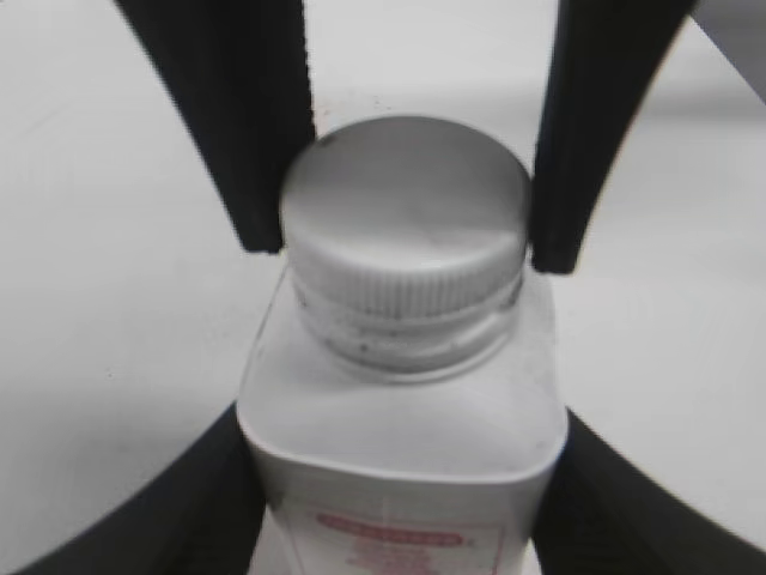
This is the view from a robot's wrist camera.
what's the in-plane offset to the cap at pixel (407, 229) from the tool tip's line right 1 mm and up 54 mm
